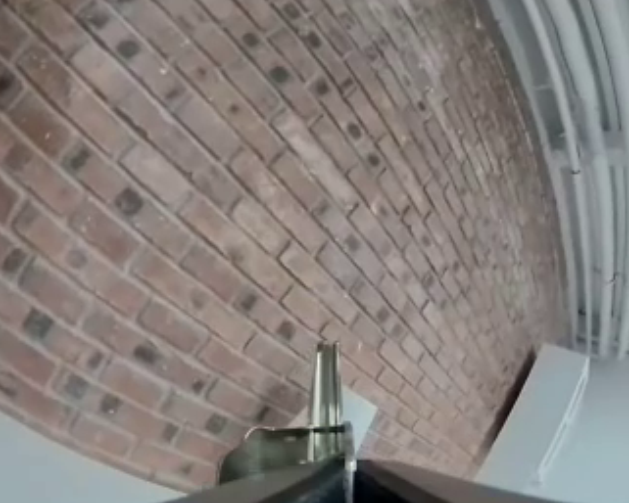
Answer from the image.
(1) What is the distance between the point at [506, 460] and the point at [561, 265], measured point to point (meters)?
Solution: Around 1.23 meters, point to point.
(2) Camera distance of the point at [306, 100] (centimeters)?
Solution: I'd say 57 centimeters.
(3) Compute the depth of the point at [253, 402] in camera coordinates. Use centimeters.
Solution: 54 centimeters or so.
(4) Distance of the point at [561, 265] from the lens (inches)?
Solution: Approximately 58 inches.
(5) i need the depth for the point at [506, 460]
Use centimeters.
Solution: That's 97 centimeters.
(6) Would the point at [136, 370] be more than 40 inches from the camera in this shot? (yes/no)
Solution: No
